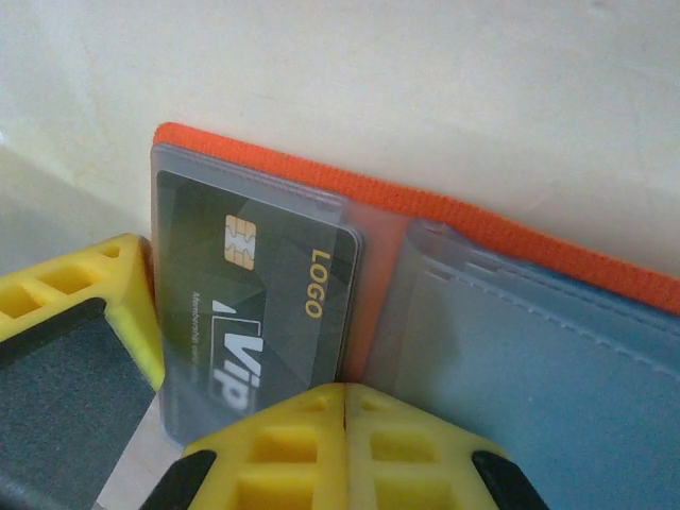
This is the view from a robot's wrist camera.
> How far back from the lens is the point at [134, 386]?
about 0.098m
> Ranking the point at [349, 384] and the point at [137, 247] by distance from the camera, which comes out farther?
the point at [137, 247]
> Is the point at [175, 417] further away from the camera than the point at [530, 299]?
yep
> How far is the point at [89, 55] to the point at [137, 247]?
about 0.053m
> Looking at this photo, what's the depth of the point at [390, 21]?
about 0.071m
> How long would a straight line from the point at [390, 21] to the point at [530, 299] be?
about 0.052m
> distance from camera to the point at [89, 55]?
about 0.110m
